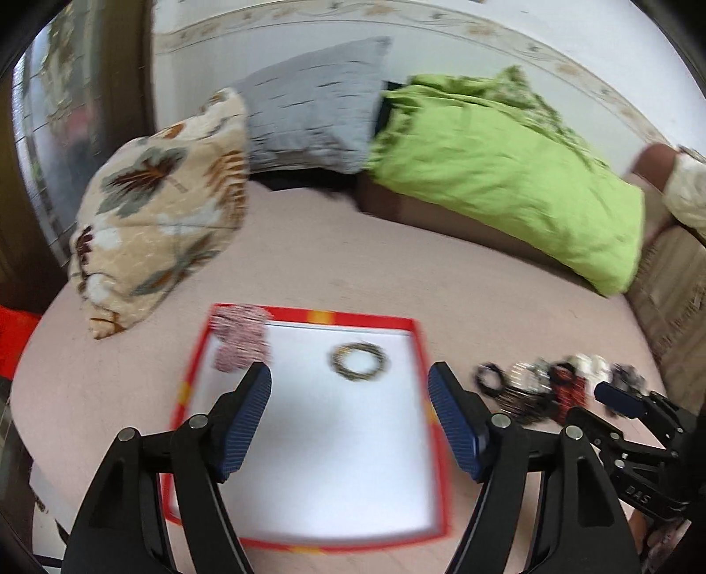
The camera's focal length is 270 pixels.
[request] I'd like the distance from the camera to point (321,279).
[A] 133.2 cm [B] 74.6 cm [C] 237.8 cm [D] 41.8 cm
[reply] [D] 41.8 cm
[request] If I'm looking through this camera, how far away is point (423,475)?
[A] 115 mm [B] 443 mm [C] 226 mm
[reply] [C] 226 mm
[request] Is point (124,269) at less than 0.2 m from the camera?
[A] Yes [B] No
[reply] [B] No
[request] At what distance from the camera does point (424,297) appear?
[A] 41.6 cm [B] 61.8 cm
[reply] [A] 41.6 cm
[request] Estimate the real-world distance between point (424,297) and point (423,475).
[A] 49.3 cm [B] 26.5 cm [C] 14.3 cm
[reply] [B] 26.5 cm
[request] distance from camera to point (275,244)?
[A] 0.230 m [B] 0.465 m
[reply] [B] 0.465 m
